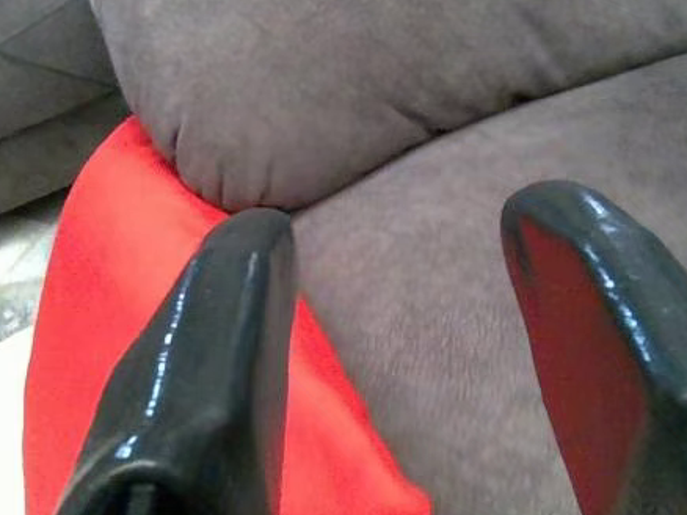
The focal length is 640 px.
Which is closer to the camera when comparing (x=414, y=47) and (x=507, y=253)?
(x=507, y=253)

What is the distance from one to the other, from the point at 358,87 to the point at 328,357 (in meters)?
0.167

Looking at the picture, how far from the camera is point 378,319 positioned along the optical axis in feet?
1.035

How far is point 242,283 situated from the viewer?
70mm

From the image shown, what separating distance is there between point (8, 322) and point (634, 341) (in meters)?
1.043

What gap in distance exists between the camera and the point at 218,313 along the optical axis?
6.6cm

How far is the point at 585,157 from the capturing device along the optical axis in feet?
1.152

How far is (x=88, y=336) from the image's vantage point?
1.190 feet

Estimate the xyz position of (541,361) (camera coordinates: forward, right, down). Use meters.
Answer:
(0.090, 0.028, 0.015)

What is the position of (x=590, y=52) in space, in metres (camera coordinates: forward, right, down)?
(0.402, 0.156, -0.129)

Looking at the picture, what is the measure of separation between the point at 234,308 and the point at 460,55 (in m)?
0.349

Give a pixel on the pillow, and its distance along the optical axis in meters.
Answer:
(87, 322), 0.369 meters

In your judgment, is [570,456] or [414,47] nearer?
[570,456]

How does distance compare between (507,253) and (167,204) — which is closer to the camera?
(507,253)

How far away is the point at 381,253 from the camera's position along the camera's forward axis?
1.129ft

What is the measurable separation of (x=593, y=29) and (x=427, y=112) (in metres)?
0.118

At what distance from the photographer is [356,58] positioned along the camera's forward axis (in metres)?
0.368

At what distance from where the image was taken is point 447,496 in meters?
0.250

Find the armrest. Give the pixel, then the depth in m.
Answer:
(466,10), 0.377 m
